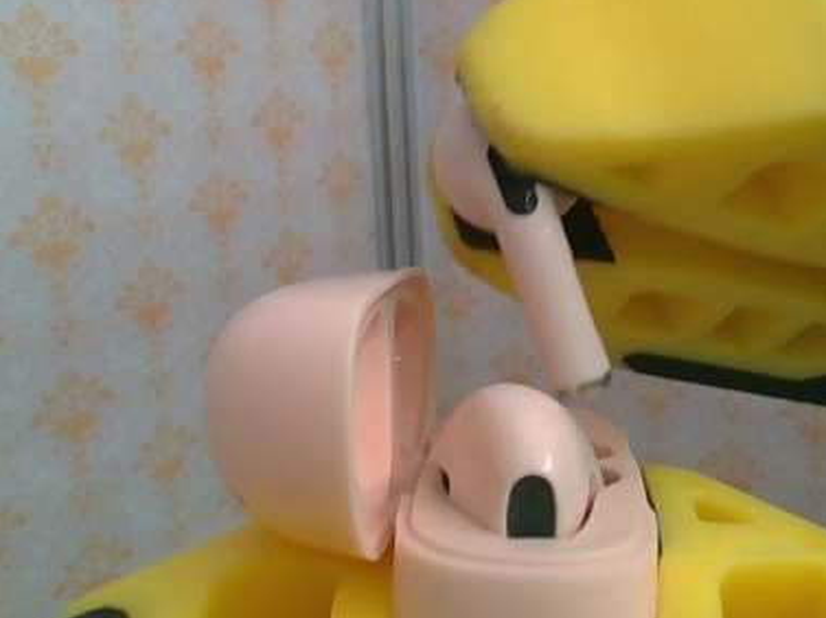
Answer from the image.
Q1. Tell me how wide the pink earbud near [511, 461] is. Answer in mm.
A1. 13 mm

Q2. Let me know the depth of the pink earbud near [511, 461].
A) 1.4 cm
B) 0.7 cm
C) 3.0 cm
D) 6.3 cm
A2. D) 6.3 cm

